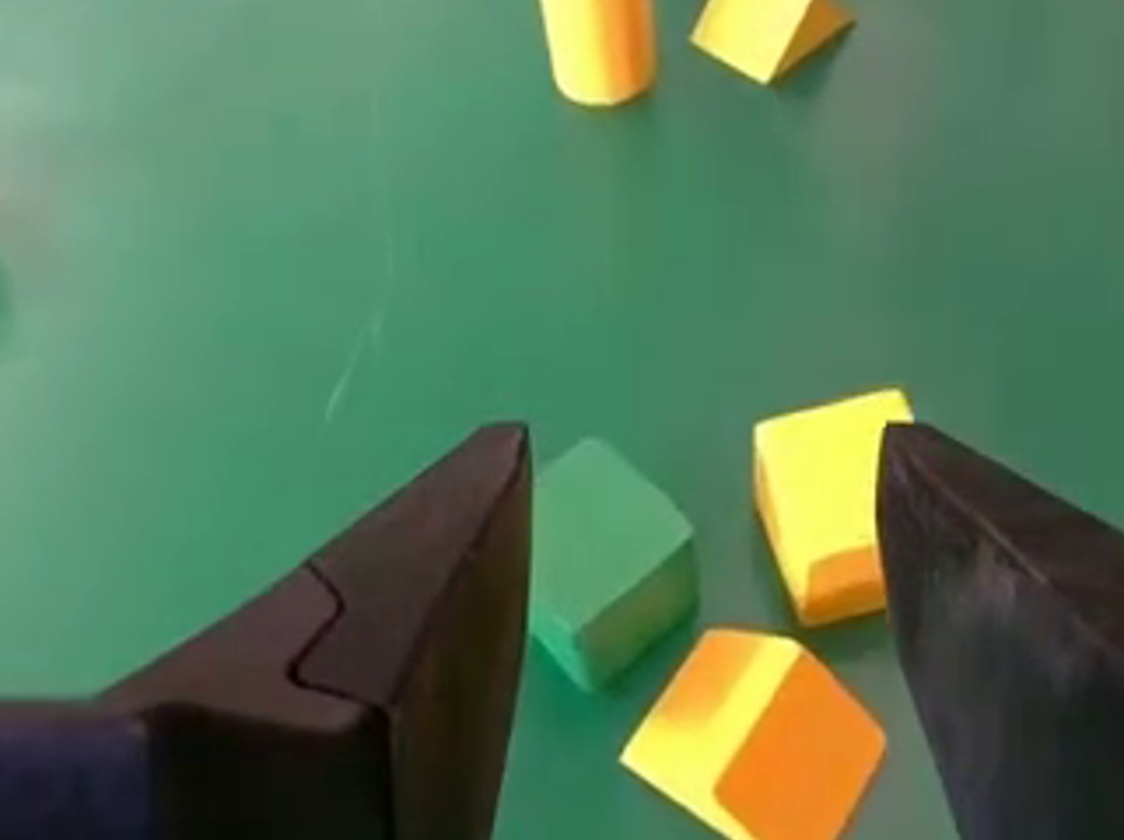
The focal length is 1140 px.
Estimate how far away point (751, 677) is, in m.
0.20
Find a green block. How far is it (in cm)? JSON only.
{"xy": [618, 565], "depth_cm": 20.0}
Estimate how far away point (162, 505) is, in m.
0.26
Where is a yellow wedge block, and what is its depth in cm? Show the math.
Position in the image: (758, 743)
Opposite edges: (673, 678), (856, 807)
Size in pixels = sqrt((856 - 673)^2 + (807 - 678)^2) = 224 px
True size ≈ 3.8 cm
Distance from the camera = focal length * true size / size in pixels = 1140 * 3.8 / 224 = 19.3 cm
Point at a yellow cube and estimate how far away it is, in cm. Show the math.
Position in the image: (821, 442)
Opposite edges: (822, 407), (868, 612)
Size in pixels = sqrt((868 - 822)^2 + (612 - 407)^2) = 210 px
True size ≈ 4.0 cm
Distance from the camera = focal length * true size / size in pixels = 1140 * 4.0 / 210 = 21.7 cm
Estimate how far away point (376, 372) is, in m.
0.27
